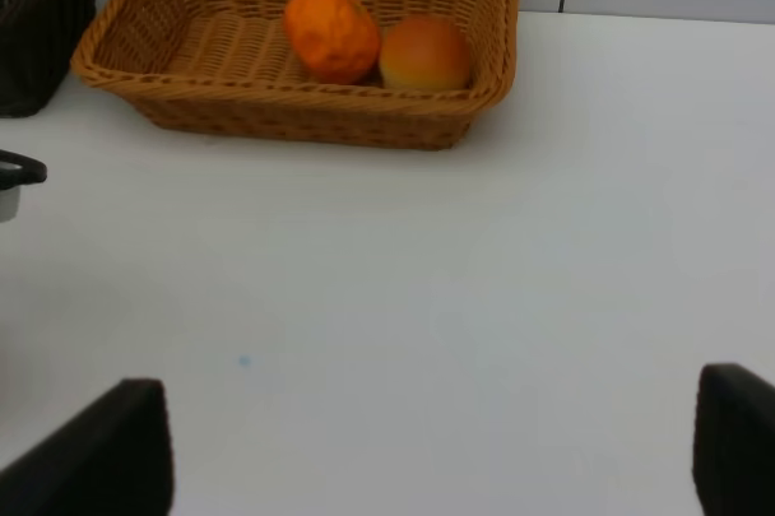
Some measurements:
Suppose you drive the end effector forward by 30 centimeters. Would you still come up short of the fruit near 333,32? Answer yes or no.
Yes

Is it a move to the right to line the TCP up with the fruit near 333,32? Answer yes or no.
No

